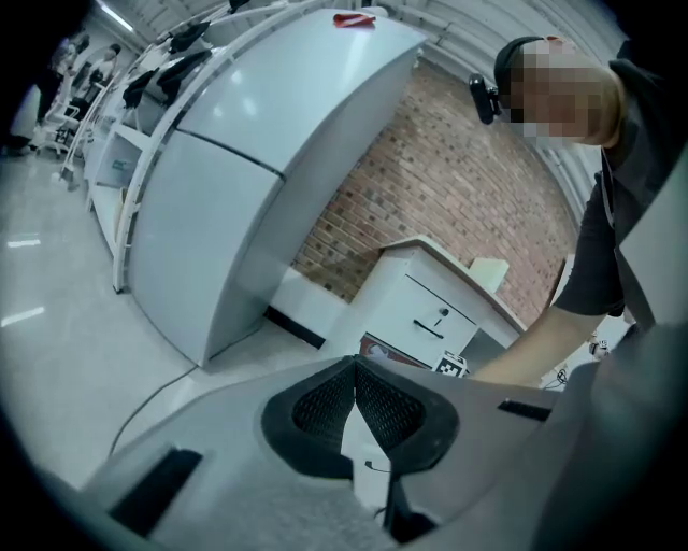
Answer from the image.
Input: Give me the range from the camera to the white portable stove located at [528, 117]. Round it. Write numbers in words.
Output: Not visible.
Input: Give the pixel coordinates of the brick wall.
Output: [452, 182]
